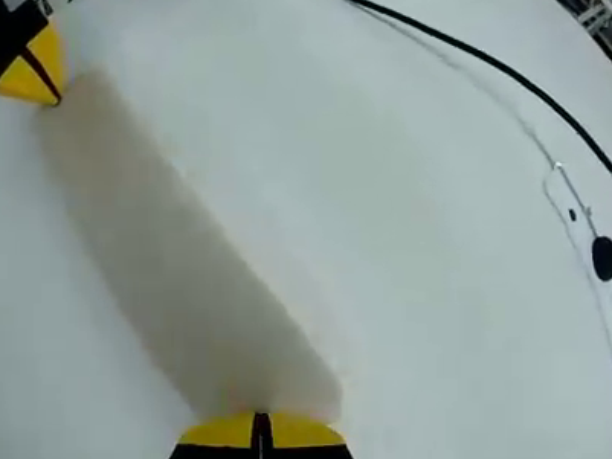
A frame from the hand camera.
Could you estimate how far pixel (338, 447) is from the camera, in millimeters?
It's 77mm away.

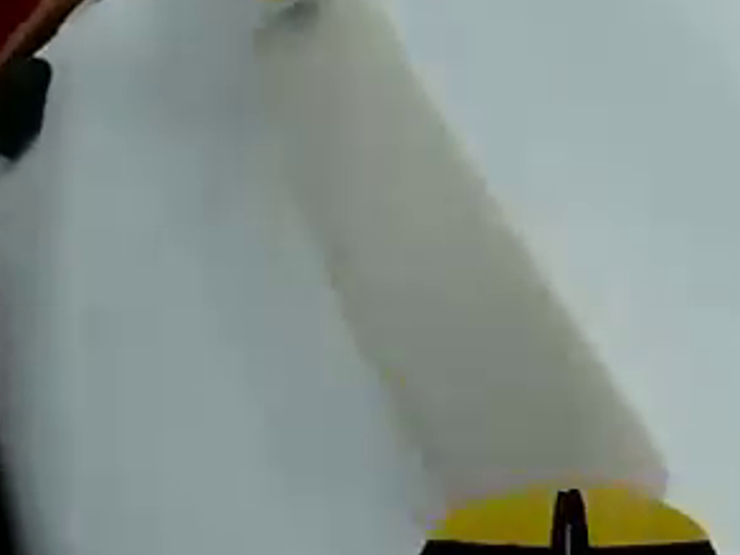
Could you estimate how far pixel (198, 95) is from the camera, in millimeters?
It's 271mm away.

